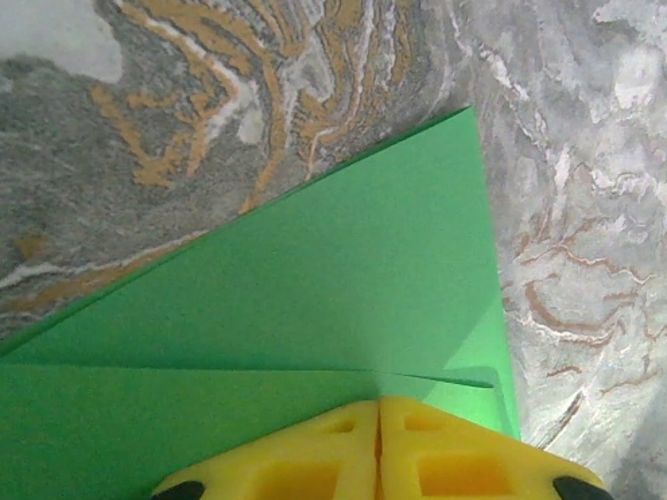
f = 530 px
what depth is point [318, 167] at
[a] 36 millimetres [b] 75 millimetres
b
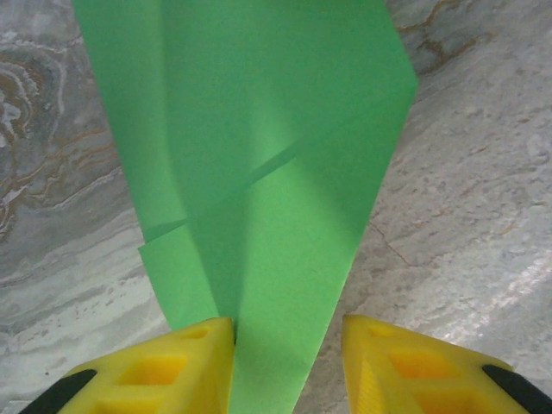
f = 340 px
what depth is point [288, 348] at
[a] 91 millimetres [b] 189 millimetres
a
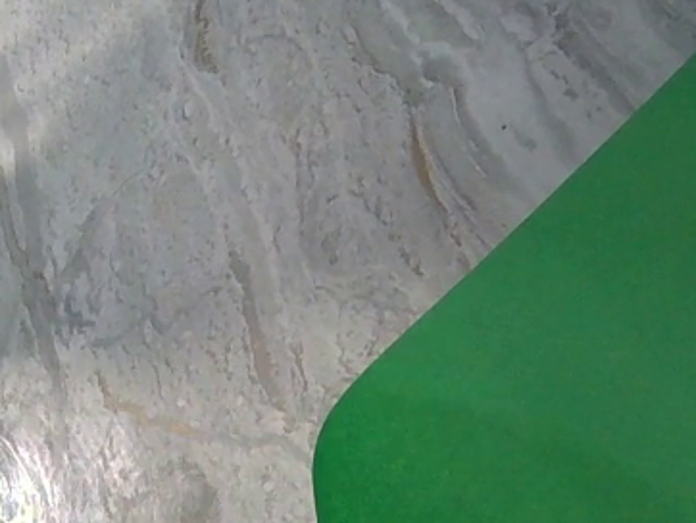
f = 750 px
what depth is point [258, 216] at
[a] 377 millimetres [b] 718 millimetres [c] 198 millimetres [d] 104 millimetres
c
